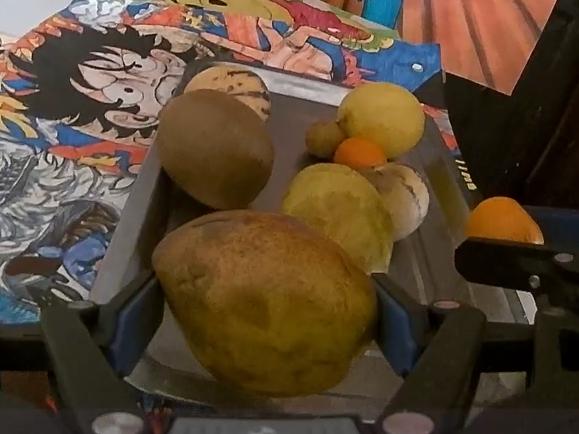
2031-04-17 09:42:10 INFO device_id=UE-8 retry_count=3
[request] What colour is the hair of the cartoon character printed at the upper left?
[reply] The cartoon character's hair is black.
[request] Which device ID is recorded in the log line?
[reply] UE-8
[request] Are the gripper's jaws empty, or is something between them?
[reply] Something is between them
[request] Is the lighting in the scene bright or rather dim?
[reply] Rather dim
[request] will need to grip the brown-yellow mango at (266, 300), how wide is it
(Unit: cm) Tell me briefly.
[reply] It's about 4.9 cm across.
